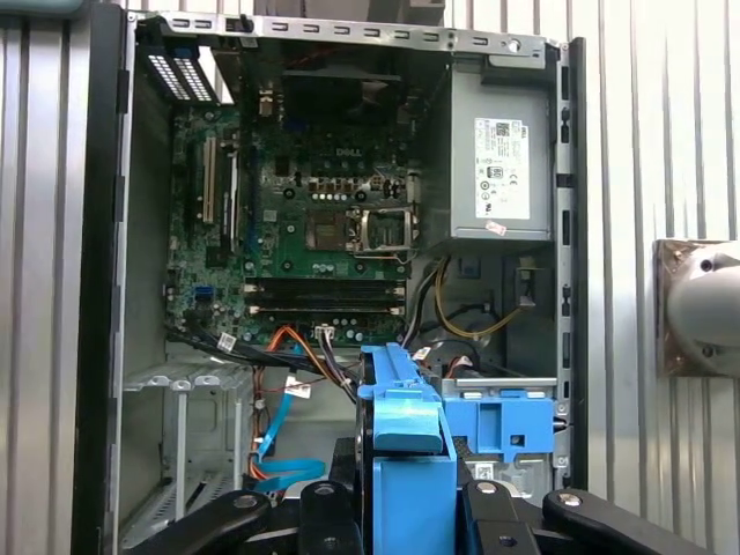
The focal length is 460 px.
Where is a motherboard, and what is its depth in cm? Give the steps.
Location: (294, 216)
Endpoints: (170, 221), (415, 232)
Apparent size = √((415 − 170)² + (232 − 221)²) = 245 px
Actual size ≈ 24.7 cm
Depth = focal length × actual size / apparent size = 460 × 24.7 / 245 = 46.4 cm
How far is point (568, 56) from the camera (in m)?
0.351
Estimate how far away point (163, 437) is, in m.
0.464
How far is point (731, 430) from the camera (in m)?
0.531
